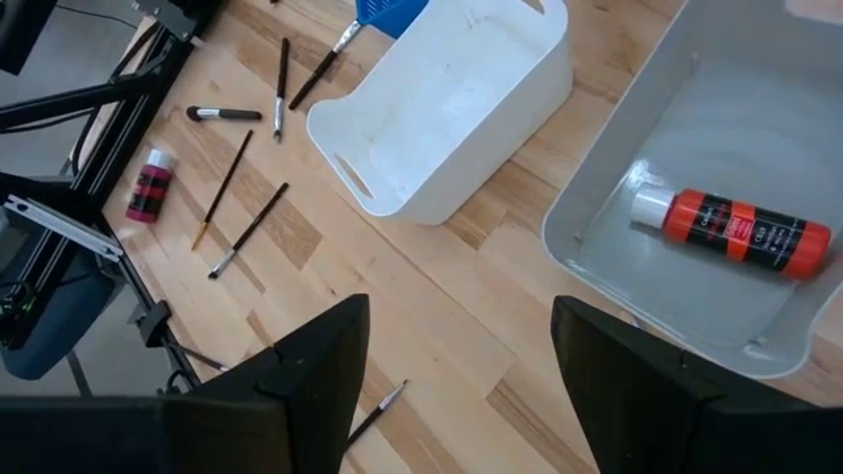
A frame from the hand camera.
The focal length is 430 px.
Is a small leftward camera yaw a good way to centre the white cap at pixel 653,198?
=> no
Measuring sideways from the white cap at pixel 653,198, which edge of the frame, left or right, could a ruler reach in the shortest distance?
=> right
After turning this image 90 degrees to the left, is the red bottle at pixel 761,237 in the top or bottom half?
=> top
Swinging the camera right or left would put the red bottle at pixel 761,237 closer to the centre of view. Which is it?
=> right
